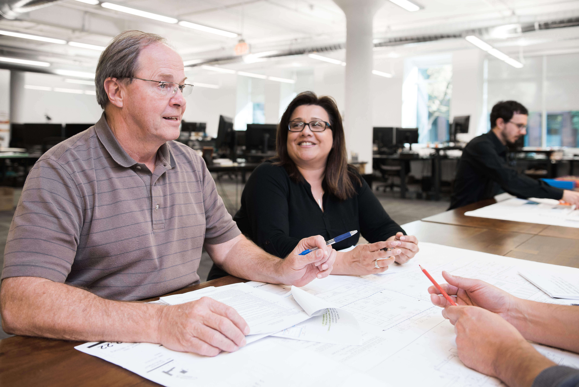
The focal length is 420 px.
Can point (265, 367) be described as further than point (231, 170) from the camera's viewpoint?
No

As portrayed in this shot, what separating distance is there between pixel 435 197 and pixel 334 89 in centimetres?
640

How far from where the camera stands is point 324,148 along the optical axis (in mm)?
1917

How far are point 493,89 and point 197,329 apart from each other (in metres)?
13.0

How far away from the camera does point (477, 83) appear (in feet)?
36.0

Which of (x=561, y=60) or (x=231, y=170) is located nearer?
(x=231, y=170)

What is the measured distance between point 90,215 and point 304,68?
14.2m

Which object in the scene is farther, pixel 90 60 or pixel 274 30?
pixel 90 60

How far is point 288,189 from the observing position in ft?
5.99

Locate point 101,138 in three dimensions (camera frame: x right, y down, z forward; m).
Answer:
(-0.52, -0.15, 1.14)

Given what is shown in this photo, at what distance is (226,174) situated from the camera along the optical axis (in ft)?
40.0

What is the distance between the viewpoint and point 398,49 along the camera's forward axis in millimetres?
12078

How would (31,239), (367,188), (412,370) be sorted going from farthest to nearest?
(367,188) > (31,239) > (412,370)

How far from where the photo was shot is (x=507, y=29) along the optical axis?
8078mm

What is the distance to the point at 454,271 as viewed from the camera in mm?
1324

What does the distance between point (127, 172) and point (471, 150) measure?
2.75m

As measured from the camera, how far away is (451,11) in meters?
9.24

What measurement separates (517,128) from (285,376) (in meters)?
3.21

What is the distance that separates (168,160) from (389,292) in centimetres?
75

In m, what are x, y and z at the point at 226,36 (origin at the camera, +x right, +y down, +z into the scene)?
(-1.45, -3.62, 9.62)

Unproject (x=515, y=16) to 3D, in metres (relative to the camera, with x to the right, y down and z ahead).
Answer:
(4.44, -3.47, 8.19)

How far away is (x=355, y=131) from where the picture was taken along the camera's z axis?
7.38 m

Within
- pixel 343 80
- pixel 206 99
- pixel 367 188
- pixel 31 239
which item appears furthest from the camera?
pixel 206 99
